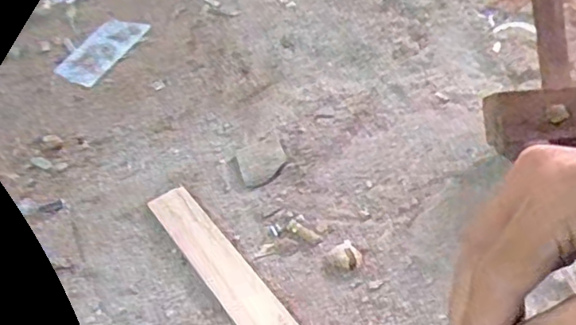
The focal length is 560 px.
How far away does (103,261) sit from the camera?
0.496 meters

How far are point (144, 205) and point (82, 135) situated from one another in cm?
15.3

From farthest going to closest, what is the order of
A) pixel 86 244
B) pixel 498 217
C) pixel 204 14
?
pixel 204 14
pixel 86 244
pixel 498 217

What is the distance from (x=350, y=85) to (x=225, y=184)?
8.39 inches

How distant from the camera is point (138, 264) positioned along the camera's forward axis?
0.490 meters

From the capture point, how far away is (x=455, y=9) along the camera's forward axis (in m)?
0.740

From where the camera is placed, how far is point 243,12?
80.6 cm

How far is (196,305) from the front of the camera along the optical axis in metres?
0.453

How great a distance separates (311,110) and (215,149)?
4.73 inches

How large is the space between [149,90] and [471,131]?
0.380m

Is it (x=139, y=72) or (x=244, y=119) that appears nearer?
(x=244, y=119)

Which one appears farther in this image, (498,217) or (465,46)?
(465,46)

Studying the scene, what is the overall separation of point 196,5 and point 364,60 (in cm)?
27.9

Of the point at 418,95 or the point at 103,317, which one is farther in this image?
the point at 418,95

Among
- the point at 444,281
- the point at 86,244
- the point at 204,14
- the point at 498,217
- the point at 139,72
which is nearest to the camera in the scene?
the point at 498,217

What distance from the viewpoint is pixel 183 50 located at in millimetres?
749

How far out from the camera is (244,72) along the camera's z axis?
70.9cm

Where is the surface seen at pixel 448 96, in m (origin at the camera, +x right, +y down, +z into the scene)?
(0.179, -0.073, 0.627)

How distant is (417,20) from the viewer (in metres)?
0.733

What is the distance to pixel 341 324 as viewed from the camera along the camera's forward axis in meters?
0.430

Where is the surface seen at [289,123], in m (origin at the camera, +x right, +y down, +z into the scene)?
(0.001, -0.042, 0.617)

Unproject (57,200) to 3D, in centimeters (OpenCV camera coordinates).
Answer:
(-22.7, 3.7, 55.4)

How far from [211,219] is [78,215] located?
0.429 feet
